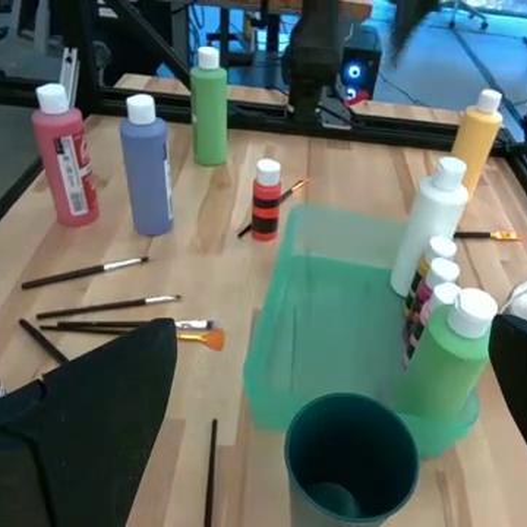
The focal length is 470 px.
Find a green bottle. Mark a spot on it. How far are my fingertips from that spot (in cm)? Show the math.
Where the fingertips would meet: pixel (345, 340), depth ≈ 10.9 cm
Green bottle: pixel (207, 75), depth ≈ 62.6 cm
Ahead = object depth − fingertip depth = 62.6 − 10.9 = 51.7 cm
Right of the fingertips ≈ -13.4 cm
Down from the fingertips ≈ -26.4 cm
Total distance = √(ahead² + right² + down²) = √(51.7² + (-13.4)² + (-26.4)²) = 59.6 cm
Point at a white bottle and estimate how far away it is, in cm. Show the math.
Pixel: (441, 198)
Edges: (408, 219), (451, 235)
Size in the image = √((451 − 408)² + (235 − 219)²) = 46 px
Real size ≈ 4.5 cm
Distance from the camera = focal length × real size / size in the image = 470 × 4.5 / 46 = 46.0 cm
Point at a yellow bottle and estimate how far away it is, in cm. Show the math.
Pixel: (480, 123)
Edges: (457, 135), (491, 148)
Size in the image = √((491 − 457)² + (148 − 135)²) = 36 px
Real size ≈ 4.9 cm
Distance from the camera = focal length × real size / size in the image = 470 × 4.9 / 36 = 64.0 cm
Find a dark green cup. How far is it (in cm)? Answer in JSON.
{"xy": [350, 448], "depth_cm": 34.3}
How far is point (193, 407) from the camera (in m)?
0.41
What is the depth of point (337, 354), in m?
0.47
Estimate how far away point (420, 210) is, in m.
0.47
